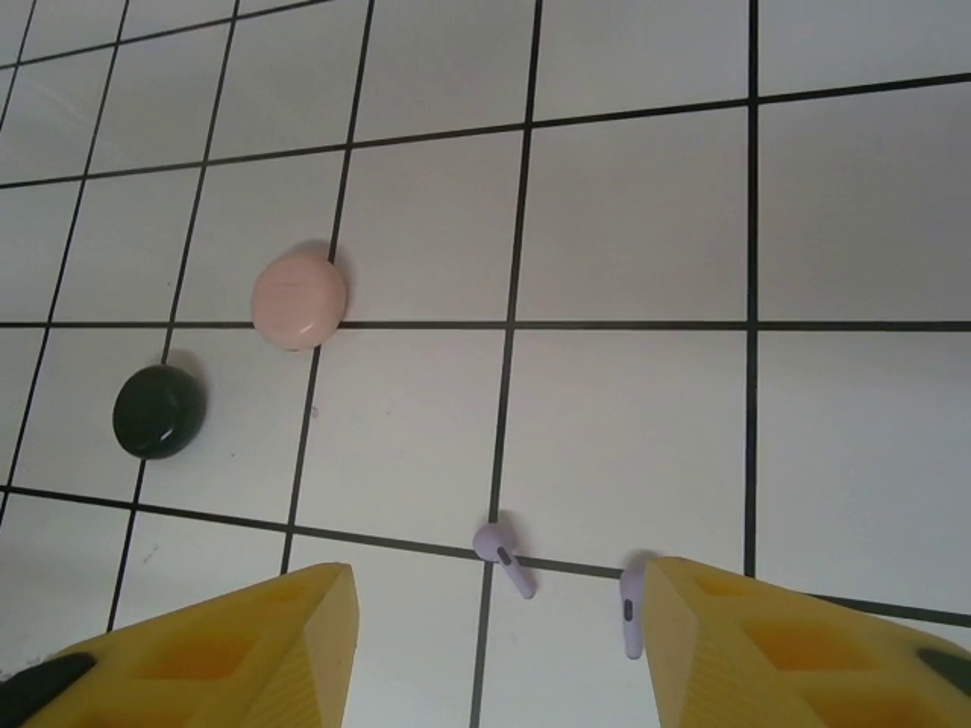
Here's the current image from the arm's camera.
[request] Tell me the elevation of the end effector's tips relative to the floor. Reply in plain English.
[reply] I'd estimate 0.153 metres.
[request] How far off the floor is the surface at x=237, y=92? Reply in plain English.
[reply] It's 0.000 metres up.
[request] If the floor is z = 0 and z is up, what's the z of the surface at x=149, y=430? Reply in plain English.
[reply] It's 0.018 metres up.
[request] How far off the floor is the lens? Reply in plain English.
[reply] It's 0.247 metres up.
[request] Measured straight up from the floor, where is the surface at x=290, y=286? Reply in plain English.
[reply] It's 0.019 metres up.
